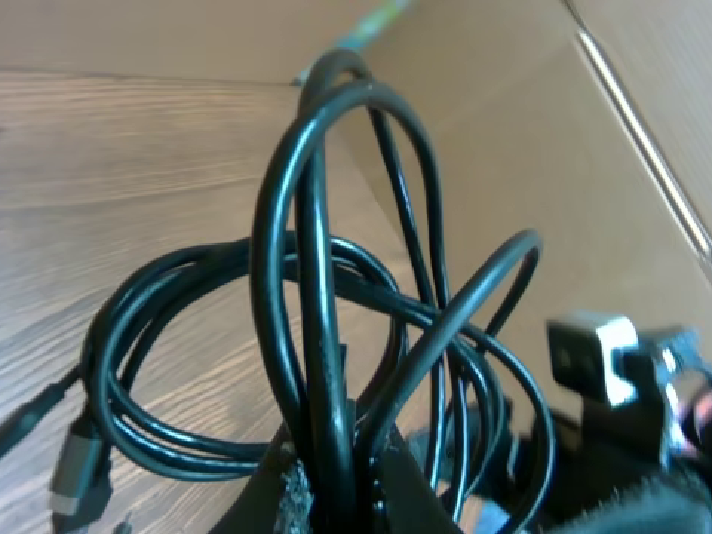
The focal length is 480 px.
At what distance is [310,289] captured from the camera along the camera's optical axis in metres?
0.080

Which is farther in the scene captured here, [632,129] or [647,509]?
[632,129]

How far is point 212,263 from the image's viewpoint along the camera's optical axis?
0.398ft

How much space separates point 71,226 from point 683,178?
80.9 centimetres

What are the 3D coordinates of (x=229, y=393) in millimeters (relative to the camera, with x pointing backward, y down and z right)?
(-526, 139, -139)

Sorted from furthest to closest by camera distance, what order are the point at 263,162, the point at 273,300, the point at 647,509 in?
the point at 263,162 > the point at 647,509 > the point at 273,300

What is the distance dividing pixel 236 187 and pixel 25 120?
10.15 inches

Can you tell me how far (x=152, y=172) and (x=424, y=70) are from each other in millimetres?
515

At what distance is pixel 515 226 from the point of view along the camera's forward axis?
0.847 m

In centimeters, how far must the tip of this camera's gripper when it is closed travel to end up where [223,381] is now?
46.5

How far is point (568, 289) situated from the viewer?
0.832 metres

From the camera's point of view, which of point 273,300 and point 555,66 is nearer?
point 273,300

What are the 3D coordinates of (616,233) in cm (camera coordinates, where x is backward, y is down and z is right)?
(-77.4, -5.4, 41.8)

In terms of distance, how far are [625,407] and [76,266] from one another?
467mm

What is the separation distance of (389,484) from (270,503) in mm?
16

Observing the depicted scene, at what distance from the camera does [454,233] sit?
0.906 meters

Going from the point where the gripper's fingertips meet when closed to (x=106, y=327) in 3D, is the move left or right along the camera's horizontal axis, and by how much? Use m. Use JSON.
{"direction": "left", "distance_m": 0.062}

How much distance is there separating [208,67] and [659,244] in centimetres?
73.5

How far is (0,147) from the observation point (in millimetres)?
455

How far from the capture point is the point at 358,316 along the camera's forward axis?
29.70 inches

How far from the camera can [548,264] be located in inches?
32.98

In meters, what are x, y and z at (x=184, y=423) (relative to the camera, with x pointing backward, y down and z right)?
(-0.475, 0.155, -0.170)

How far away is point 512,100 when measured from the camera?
2.614ft

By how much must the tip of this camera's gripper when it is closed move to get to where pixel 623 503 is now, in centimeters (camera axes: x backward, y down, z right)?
(-10.3, 6.4, 11.3)

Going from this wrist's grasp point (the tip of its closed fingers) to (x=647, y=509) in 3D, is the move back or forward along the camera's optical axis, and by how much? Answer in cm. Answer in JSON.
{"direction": "forward", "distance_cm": 9.8}

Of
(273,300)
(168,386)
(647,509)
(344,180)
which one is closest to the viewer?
(273,300)

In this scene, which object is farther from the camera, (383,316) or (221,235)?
(383,316)
